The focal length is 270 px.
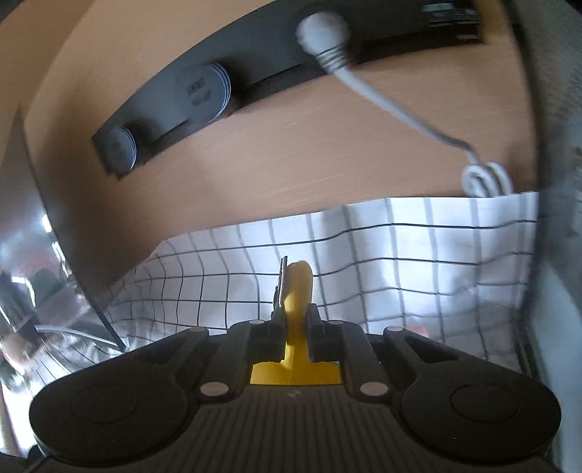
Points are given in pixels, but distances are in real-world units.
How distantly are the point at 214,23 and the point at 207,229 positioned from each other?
0.254 m

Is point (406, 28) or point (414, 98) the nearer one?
point (406, 28)

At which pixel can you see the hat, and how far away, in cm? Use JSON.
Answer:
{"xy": [297, 302], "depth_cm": 11.6}

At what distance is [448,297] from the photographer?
0.246m

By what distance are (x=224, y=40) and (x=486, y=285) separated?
35.2 cm

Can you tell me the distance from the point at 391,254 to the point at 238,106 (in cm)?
22.0

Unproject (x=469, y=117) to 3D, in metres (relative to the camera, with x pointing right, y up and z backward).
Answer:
(0.161, 0.116, -0.183)

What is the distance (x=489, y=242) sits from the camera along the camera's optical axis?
0.630 ft

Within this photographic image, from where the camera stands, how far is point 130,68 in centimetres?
24.1

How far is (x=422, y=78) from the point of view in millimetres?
181

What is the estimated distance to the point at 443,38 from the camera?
0.491ft

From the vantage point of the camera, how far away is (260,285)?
33.8cm

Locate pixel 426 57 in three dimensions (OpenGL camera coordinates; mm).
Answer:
(118, 163, -169)

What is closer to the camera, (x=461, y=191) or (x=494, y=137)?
(x=494, y=137)

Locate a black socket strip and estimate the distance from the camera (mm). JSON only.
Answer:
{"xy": [204, 91], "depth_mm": 206}

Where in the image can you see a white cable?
[382, 102]

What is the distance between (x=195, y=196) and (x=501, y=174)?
33.1cm

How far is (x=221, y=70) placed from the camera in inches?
7.63

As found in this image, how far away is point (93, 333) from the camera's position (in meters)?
0.371

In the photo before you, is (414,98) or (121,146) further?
(121,146)
